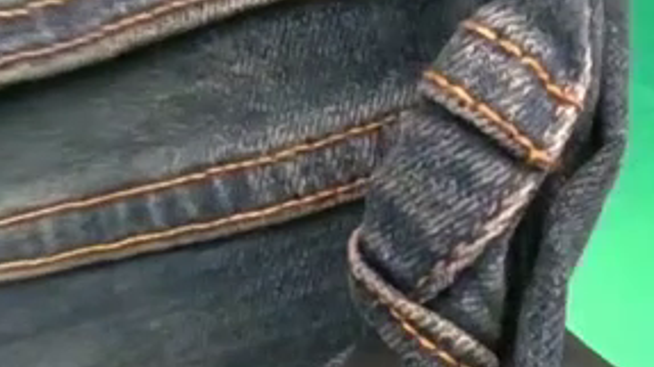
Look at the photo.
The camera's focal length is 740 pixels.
Seen from the camera, of point [436, 208] and point [627, 165] the further one is point [627, 165].
Comparing how far point [634, 320] and point [475, 338] are from the camera, the farther is point [634, 320].
Point [452, 126] has a depth from the camera of ten centimetres.
From the viewpoint of this photo, the bunched waistband at [470, 263] is nine centimetres away.
The camera's distance to point [602, 263] comes out to twenty-seven centimetres.
The camera is separated from point [431, 286] by nine centimetres.
Taking depth into account, point [627, 165] and point [431, 286] are twenty-two centimetres apart.
